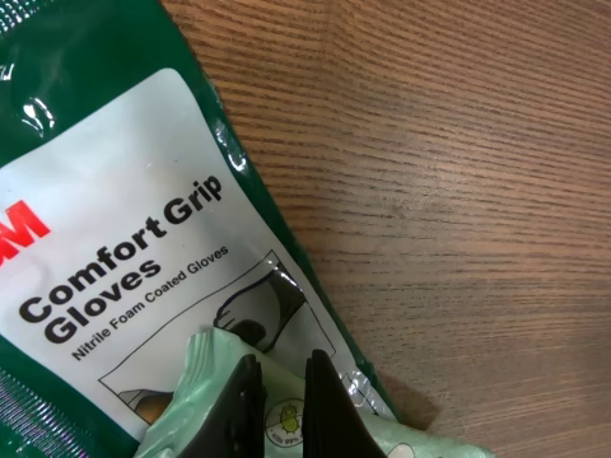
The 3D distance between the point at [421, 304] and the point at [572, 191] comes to 8.1 cm.
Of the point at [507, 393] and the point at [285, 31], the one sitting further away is the point at [507, 393].
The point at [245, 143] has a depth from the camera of 10.6 cm.
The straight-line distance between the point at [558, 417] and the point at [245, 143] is 20.4 cm.
